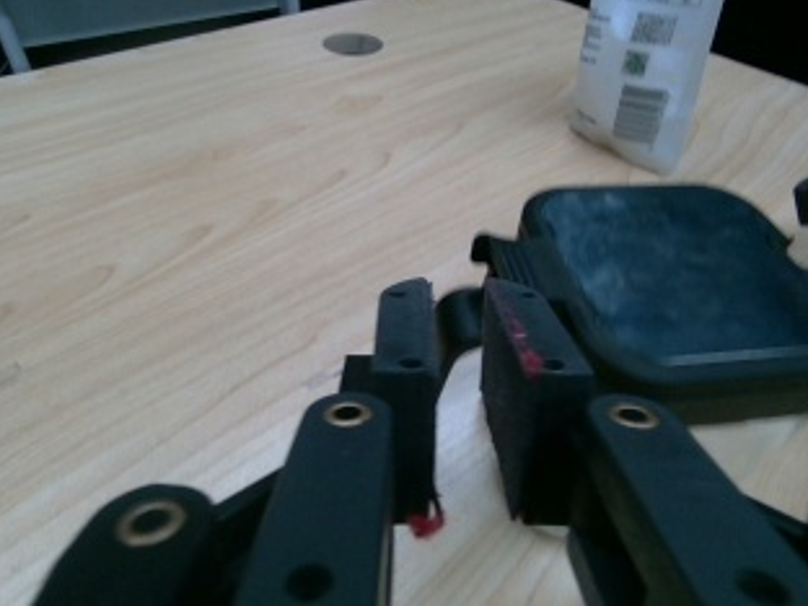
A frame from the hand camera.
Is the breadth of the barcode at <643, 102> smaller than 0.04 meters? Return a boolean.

True

